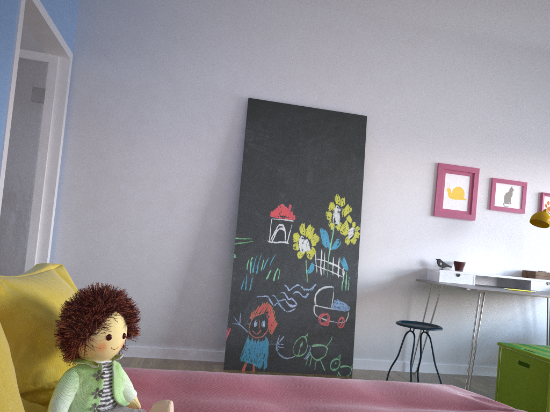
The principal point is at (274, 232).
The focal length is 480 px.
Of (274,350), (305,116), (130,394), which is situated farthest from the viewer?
(305,116)

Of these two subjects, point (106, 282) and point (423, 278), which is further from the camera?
point (423, 278)

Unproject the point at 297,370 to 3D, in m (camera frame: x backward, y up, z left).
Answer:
(-3.46, -1.01, -0.17)

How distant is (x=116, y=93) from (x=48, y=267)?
242 cm

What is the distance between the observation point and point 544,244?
4.10 meters

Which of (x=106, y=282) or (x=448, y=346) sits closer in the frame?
(x=106, y=282)

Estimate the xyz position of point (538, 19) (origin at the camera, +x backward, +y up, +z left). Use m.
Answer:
(-3.33, 1.49, -1.84)

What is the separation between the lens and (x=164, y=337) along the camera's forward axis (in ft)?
11.5

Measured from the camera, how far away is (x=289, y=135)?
3.65 metres

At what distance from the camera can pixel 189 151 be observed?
3.57 meters

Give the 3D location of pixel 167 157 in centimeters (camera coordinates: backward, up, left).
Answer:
(-354, 55, 80)

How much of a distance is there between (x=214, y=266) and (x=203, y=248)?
16 centimetres

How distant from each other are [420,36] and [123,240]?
289 centimetres

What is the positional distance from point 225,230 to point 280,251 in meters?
0.45

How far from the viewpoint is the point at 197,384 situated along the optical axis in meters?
1.41

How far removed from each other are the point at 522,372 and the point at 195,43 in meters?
3.18

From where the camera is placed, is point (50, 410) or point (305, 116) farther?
point (305, 116)

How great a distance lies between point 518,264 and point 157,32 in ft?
11.4

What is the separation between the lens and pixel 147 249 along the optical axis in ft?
11.5

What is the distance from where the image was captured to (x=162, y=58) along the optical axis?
354 cm

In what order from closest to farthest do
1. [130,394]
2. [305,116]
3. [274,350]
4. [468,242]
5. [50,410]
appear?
[50,410] → [130,394] → [274,350] → [305,116] → [468,242]

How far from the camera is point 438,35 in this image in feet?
13.0

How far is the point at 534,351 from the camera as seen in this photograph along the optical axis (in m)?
2.91
